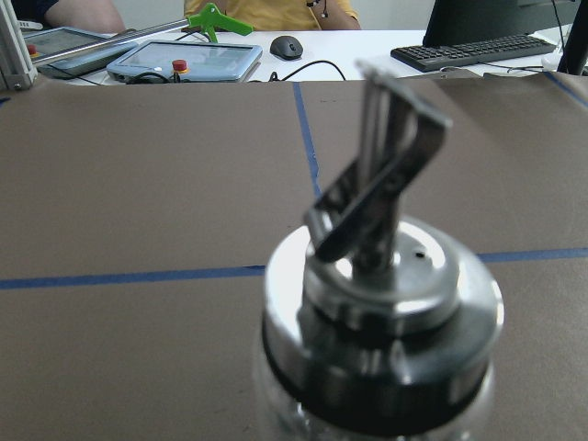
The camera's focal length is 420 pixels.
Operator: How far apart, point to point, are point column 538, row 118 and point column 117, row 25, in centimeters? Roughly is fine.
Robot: Straight line: 123cm.
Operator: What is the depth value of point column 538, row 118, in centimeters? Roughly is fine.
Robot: 56cm or so.
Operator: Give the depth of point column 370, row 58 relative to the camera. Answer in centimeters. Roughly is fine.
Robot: Roughly 106cm from the viewpoint.
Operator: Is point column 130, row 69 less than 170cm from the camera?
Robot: Yes.
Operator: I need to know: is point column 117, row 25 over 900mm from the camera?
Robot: Yes.
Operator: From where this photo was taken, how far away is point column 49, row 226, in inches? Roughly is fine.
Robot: Looks like 14in.
